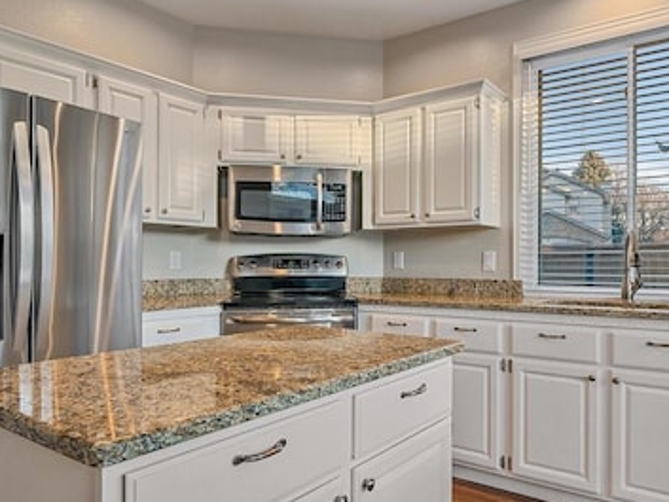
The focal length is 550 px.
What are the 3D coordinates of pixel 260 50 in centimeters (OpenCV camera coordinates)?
(-51, -144, 408)

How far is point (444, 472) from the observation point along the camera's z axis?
1.63 metres

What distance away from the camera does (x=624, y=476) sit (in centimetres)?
228

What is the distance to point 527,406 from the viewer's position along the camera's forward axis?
260 centimetres

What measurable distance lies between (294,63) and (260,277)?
159 cm

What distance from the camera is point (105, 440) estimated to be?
2.72 ft

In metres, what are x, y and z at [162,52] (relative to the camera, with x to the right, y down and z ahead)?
(-1.11, -1.31, 3.80)

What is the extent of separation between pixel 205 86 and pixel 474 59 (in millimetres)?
1875

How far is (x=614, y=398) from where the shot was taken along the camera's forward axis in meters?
2.32

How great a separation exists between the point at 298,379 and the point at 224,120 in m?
2.81

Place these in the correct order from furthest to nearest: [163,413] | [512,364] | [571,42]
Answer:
[571,42] > [512,364] > [163,413]

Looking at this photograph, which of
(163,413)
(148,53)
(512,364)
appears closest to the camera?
(163,413)

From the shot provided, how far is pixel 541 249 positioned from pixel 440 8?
1.70 metres

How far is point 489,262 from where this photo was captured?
11.5 ft

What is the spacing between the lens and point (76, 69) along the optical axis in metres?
3.03

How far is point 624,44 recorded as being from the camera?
3028 millimetres

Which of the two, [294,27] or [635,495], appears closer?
[635,495]

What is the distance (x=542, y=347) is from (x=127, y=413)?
2094 millimetres

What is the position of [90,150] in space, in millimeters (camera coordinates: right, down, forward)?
(-982, -408, 2390)

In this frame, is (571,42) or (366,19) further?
(366,19)

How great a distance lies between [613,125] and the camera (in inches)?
122

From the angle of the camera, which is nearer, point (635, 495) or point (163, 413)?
point (163, 413)

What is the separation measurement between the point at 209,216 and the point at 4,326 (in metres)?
1.68
